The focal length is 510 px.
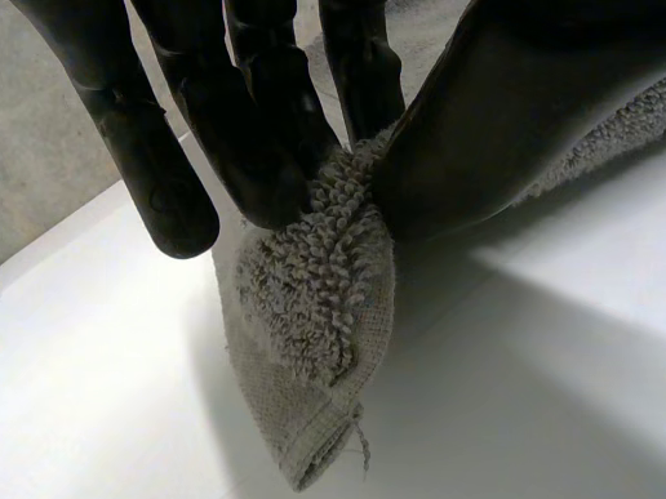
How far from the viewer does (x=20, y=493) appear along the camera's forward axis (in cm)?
23.2

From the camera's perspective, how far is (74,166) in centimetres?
57.4

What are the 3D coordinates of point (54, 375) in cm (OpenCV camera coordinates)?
(-16.3, 7.4, 29.5)

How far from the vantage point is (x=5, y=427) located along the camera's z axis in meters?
0.28

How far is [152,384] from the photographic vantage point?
0.794 ft

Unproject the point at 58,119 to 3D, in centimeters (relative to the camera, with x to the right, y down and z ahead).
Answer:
(-30.2, -14.3, 55.3)

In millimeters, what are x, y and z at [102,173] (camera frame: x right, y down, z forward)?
(-268, -89, 588)

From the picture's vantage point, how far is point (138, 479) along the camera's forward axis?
200 millimetres

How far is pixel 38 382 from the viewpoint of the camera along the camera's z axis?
0.30 meters

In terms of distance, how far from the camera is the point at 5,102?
1.738 ft

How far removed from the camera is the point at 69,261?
1.413 feet

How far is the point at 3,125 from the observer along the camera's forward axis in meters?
0.54
